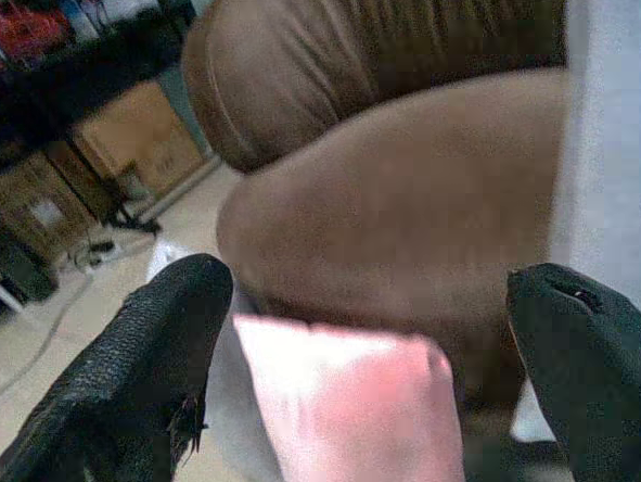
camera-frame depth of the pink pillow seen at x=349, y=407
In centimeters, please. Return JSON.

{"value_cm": 41.7}

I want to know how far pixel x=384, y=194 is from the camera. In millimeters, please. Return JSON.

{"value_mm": 506}

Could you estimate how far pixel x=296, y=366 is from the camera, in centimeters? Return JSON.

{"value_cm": 46.9}

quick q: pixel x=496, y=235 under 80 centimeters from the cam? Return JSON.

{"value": true}

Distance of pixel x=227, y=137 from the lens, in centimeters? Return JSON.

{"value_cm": 74.9}

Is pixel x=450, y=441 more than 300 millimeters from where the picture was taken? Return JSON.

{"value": true}

